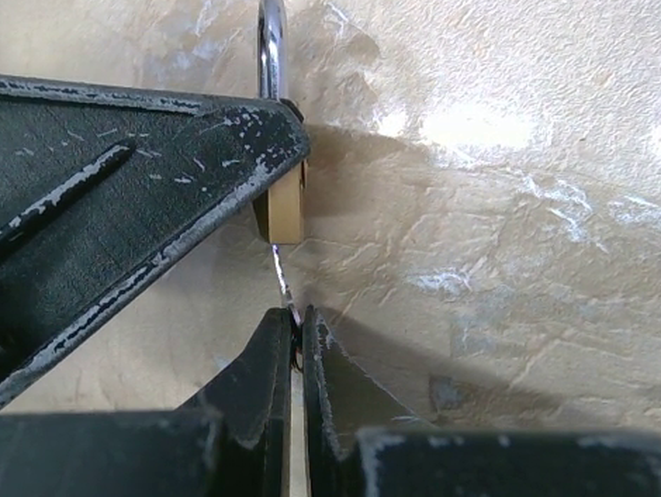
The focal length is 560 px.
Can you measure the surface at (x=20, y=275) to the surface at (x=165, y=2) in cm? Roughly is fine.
13 cm
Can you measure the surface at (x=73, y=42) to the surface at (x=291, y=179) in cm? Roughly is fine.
16 cm
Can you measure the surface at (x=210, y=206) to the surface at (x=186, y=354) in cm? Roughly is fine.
9 cm
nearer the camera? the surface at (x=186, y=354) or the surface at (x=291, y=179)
The surface at (x=291, y=179)
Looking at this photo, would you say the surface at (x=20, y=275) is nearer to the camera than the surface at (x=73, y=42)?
Yes
